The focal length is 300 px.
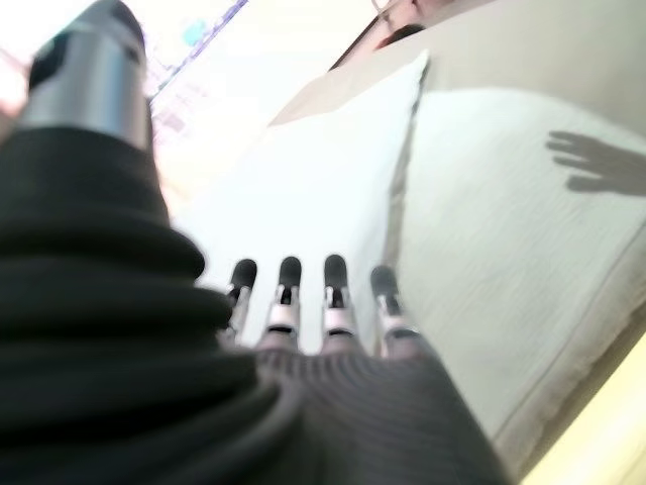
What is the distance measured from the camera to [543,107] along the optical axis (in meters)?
0.456

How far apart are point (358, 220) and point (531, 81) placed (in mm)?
360

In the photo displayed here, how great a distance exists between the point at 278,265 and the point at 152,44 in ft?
10.608

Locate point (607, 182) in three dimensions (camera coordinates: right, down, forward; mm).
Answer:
(420, -83, 402)

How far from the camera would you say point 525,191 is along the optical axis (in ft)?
1.437

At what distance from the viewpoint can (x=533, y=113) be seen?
46.0cm

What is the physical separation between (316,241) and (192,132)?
315.6 centimetres

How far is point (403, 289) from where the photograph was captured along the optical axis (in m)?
0.468

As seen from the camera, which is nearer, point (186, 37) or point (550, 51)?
point (550, 51)

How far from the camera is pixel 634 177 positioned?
389mm

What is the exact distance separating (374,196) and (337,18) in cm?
367.8

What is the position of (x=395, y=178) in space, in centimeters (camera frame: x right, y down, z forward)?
(16.5, -11.0, 50.6)

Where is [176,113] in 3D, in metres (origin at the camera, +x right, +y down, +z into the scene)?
(-1.237, -1.333, 3.100)

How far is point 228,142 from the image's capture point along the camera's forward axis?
339.8 centimetres

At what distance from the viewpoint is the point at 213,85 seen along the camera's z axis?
312.6 cm

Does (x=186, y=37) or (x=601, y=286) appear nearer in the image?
(x=601, y=286)

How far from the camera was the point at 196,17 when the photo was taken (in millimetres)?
2864

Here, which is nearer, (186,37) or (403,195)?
(403,195)

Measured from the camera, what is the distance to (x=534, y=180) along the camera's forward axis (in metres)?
0.437

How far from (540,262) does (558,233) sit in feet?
0.151

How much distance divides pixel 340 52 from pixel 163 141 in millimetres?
2215
